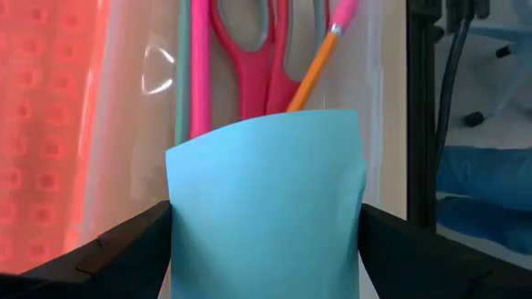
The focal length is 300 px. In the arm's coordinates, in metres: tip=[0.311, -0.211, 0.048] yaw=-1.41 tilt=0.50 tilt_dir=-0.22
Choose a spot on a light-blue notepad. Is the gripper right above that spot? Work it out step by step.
Light-blue notepad: at (263, 218)
Where the gripper would land: (270, 217)
Error right in the image ≈ -0.010 m
Error up in the image ≈ 0.002 m
Image right, in the arm's axes = (cos(yaw), sin(yaw)) = (cos(-1.41), sin(-1.41)) = (0.160, -0.987)
Image up, in the arm's axes = (-sin(yaw), cos(yaw)) = (0.987, 0.160)
Move = error right * image right + error up * image up = -0.010 * (0.160, -0.987) + 0.002 * (0.987, 0.160) = (0.000, 0.010) m
Goal = tip + move = (0.311, -0.211) + (0.000, 0.010) = (0.311, -0.201) m
Length of the move = sqrt(0.000^2 + 0.010^2) = 0.010 m
Lined up (within 0.02 m)? 0.010 < 0.02, so yes
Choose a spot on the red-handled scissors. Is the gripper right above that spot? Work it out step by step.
Red-handled scissors: at (263, 45)
Where the gripper would land: (270, 217)
Error right in the image ≈ 0.010 m (as if seen from straight overhead; perspective puts the point's pixel left of the landing spot)
Error up in the image ≈ 0.094 m
Image right, in the arm's axes = (cos(yaw), sin(yaw)) = (cos(-1.41), sin(-1.41)) = (0.160, -0.987)
Image up, in the arm's axes = (-sin(yaw), cos(yaw)) = (0.987, 0.160)
Move = error right * image right + error up * image up = 0.010 * (0.160, -0.987) + 0.094 * (0.987, 0.160) = (0.094, 0.005) m
Goal = tip + move = (0.311, -0.211) + (0.094, 0.005) = (0.405, -0.206) m
Length of the move = sqrt(0.094^2 + 0.005^2) = 0.094 m
Lined up (within 0.02 m)? 0.094 >= 0.02, so no
